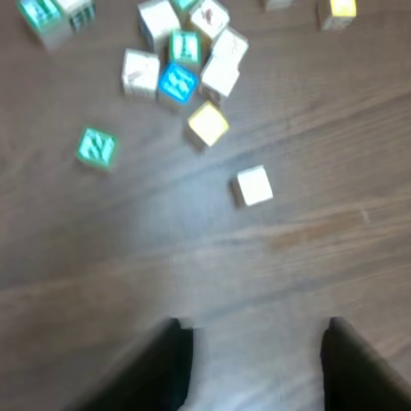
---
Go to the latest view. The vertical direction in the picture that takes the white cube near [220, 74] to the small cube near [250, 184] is down.
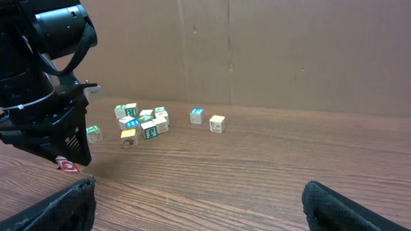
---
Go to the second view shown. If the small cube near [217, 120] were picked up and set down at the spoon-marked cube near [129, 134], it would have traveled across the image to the left.
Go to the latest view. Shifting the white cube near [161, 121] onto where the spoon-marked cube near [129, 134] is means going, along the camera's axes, 2.4 inches left, 1.1 inches down and 1.8 inches back.
